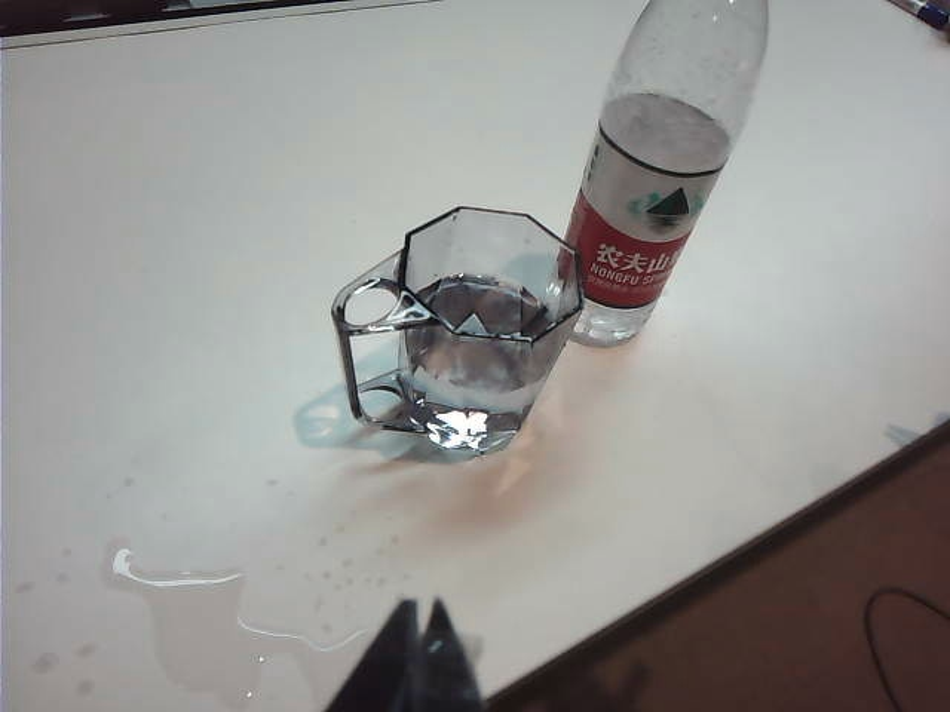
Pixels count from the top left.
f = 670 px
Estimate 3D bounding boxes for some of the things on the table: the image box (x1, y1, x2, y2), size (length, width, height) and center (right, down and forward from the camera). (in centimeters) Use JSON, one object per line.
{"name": "clear glass mug", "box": [331, 208, 583, 452], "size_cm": [10.3, 6.9, 10.0], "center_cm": [-1.3, -0.8, 32.4]}

